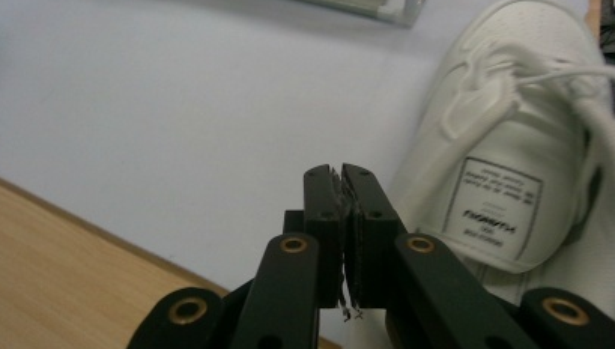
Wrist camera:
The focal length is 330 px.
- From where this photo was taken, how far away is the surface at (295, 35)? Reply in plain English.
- It's roughly 30.3 cm from the lens.
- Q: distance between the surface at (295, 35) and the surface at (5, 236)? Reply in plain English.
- ~29.1 cm
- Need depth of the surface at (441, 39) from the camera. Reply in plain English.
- Depth: 28.1 cm.
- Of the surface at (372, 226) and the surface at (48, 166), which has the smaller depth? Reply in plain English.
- Looks like the surface at (372, 226).
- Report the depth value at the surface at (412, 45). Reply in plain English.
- Estimated at 28.1 cm.
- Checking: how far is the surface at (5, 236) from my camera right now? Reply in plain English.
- It's about 25.4 cm away.
